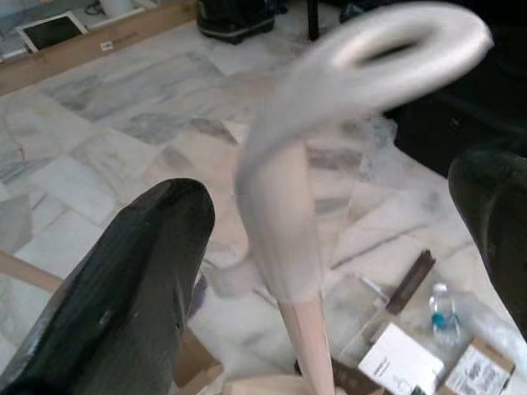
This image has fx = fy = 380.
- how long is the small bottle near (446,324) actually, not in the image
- Roughly 0.124 metres at its longest.
